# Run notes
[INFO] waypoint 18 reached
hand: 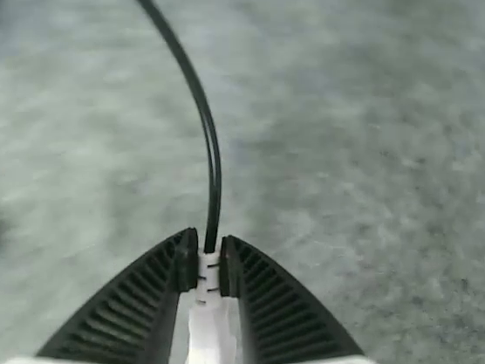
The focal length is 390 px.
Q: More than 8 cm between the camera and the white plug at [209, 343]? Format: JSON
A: {"estimate": true}
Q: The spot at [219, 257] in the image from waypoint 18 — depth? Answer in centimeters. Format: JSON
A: {"estimate_cm": 12.2}
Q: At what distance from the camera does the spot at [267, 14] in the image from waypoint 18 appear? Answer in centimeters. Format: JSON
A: {"estimate_cm": 15.7}
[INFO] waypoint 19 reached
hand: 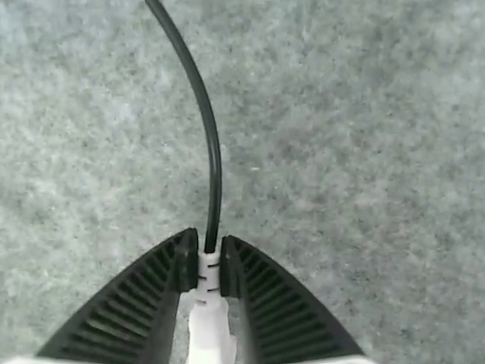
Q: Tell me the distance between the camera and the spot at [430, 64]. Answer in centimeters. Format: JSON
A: {"estimate_cm": 12.8}
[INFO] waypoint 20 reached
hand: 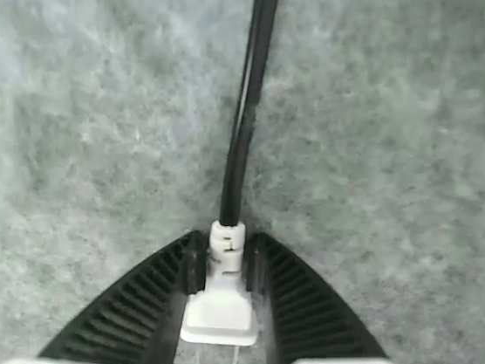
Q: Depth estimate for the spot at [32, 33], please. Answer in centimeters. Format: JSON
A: {"estimate_cm": 9.5}
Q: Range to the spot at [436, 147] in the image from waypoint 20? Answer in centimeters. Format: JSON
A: {"estimate_cm": 10.6}
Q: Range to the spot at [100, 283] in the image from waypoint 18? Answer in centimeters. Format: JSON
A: {"estimate_cm": 16.6}
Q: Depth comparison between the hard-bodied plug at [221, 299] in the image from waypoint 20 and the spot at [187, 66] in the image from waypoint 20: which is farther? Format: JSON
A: {"estimate": "hard-bodied plug at [221, 299] in the image from waypoint 20"}
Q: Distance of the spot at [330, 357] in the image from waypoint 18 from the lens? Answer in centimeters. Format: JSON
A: {"estimate_cm": 8.1}
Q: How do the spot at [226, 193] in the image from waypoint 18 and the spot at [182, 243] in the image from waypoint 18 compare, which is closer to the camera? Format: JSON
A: {"estimate": "spot at [182, 243] in the image from waypoint 18"}
